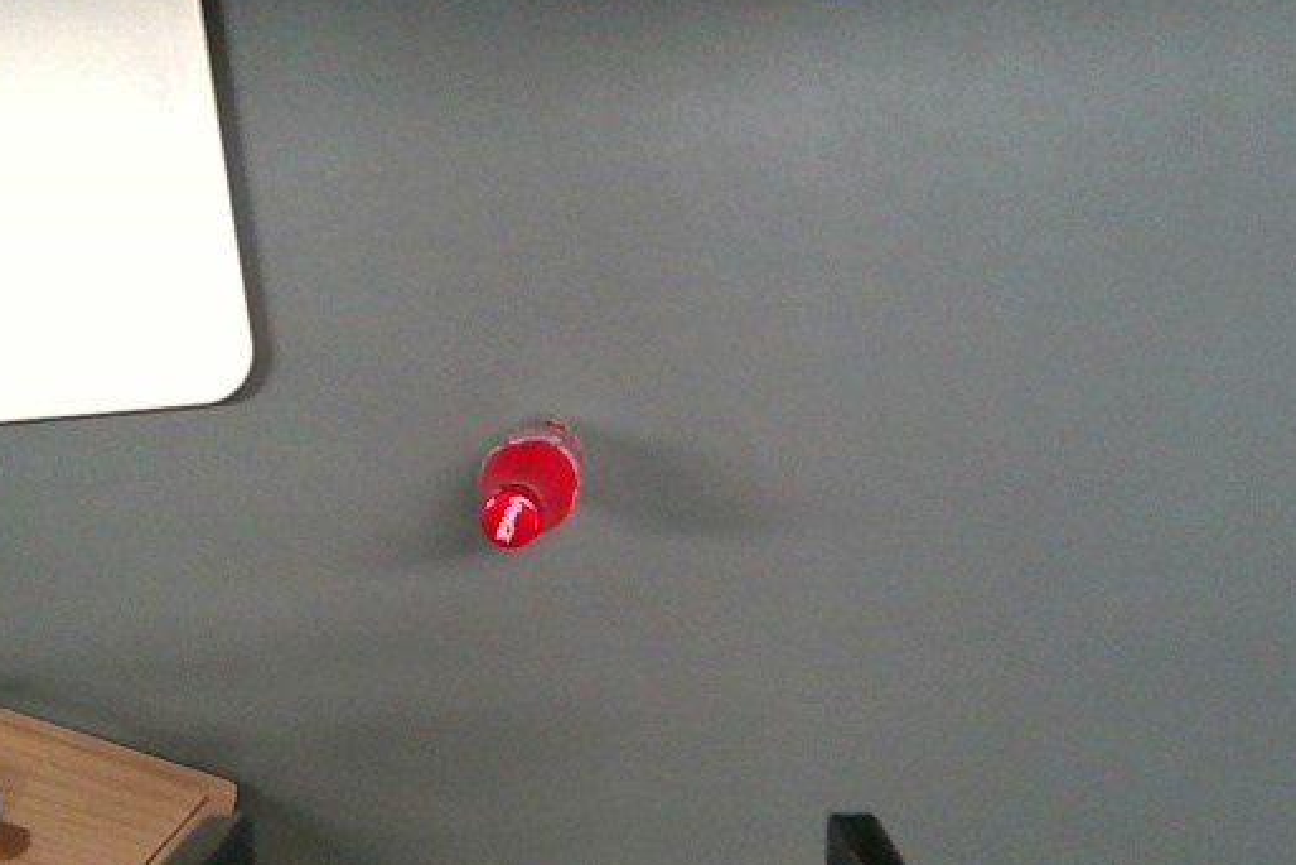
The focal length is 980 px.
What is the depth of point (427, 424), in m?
0.596
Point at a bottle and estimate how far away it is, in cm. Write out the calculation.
Pixel: (533, 470)
Edge pixels: (480, 484), (578, 484)
Span in pixels = 578 - 480 = 98 px
Real span: about 5.2 cm
Distance = focal length * real span / span in pixels = 980 * 5.2 / 98 = 52.0 cm
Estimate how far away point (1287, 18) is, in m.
0.541
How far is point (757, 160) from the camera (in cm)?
56.1
